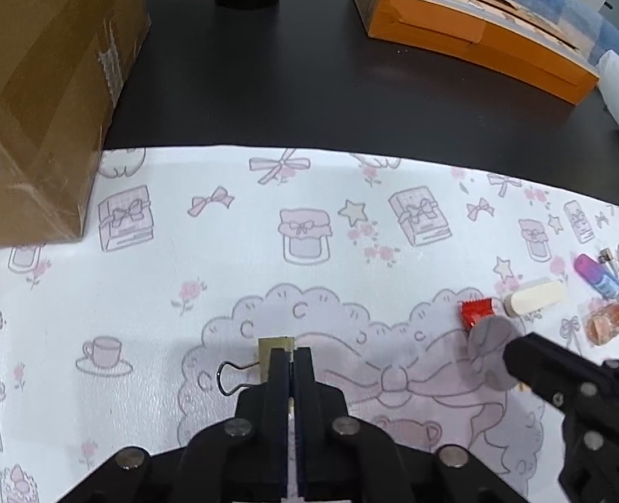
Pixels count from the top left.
distance the grey disc near (495, 352) to pixel (307, 69): 10.3 inches
distance pixel (127, 285) to pixel (303, 351): 4.7 inches
distance pixel (380, 105) to pixel (407, 202): 3.8 inches
distance pixel (29, 105) to pixel (571, 201): 16.3 inches
the grey disc near (495, 352) depth from viewpoint: 5.5 inches
distance from camera to pixel (307, 69): 10.9 inches
pixel (407, 202) observed depth: 9.0 inches
sensor-to-pixel (127, 285) distance: 7.0 inches
